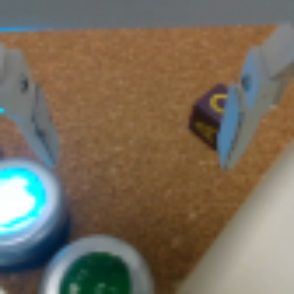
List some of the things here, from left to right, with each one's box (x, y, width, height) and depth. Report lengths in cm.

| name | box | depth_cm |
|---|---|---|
| green and white jar | [38, 234, 116, 60] | 21.2 |
| purple letter cube | [189, 84, 39, 66] | 29.8 |

